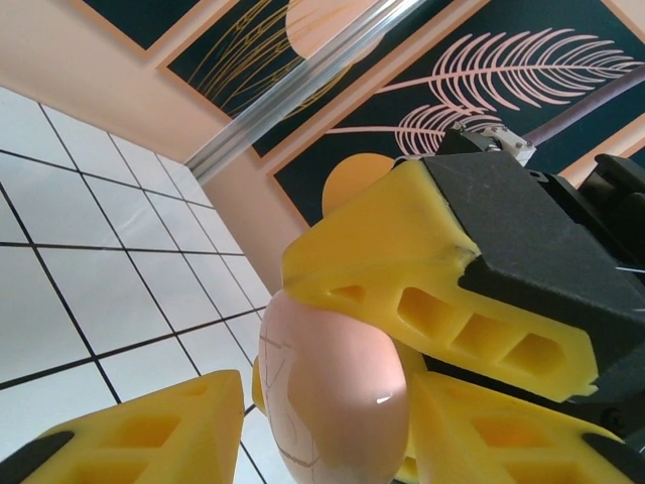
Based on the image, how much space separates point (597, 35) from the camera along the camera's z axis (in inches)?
25.36

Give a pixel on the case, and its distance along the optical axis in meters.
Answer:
[333, 393], 0.072 meters

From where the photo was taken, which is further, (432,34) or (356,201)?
(432,34)

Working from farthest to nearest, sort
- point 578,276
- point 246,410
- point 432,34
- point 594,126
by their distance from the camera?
point 432,34 > point 594,126 > point 246,410 > point 578,276

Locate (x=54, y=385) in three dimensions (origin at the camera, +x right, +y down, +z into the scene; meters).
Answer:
(-0.165, 0.088, 0.245)

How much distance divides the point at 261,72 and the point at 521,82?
1.446ft

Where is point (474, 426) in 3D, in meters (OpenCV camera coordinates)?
(0.027, 0.032, 0.069)

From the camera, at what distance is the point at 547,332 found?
0.071m

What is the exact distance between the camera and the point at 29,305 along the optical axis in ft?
0.873

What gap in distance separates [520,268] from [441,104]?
701 mm

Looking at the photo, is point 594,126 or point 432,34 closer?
point 594,126

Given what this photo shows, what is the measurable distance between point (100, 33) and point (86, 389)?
392 mm

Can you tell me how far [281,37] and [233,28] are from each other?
0.331 feet

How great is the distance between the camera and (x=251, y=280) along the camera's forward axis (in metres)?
0.631

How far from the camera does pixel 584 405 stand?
0.098m

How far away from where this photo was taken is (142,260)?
412 mm

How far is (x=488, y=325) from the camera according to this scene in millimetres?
78

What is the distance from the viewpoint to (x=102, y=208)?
0.411m
